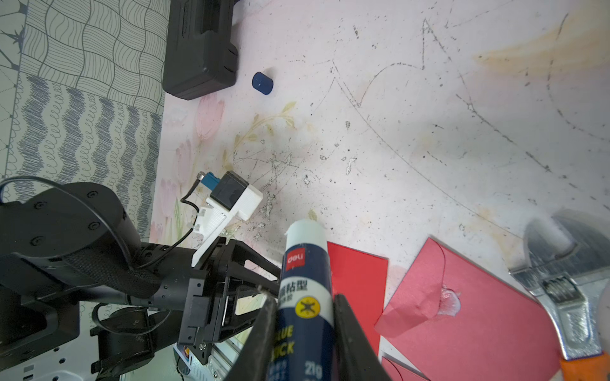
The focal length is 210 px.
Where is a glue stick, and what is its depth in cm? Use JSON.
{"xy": [303, 340], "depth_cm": 7.0}
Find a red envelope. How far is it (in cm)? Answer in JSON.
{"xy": [498, 343], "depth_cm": 17.5}
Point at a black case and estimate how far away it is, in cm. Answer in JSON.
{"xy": [200, 70], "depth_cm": 37.3}
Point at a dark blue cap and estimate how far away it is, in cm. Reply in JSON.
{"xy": [261, 81], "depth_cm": 33.6}
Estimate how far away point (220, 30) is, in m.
0.381
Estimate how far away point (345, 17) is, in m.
0.279
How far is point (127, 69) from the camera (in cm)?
57.6
